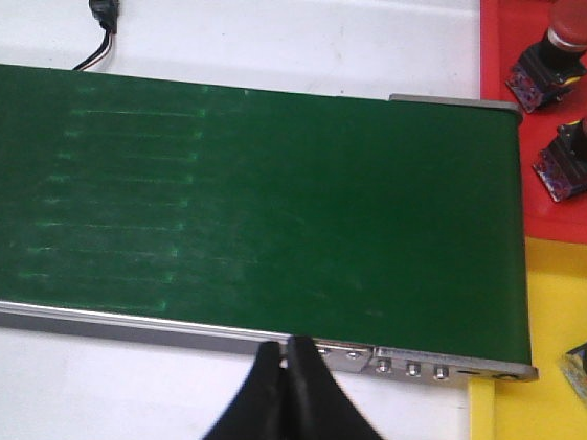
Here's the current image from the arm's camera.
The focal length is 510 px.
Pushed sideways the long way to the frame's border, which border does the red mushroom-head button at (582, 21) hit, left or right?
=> left
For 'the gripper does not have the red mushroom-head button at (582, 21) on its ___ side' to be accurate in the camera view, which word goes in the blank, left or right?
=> left
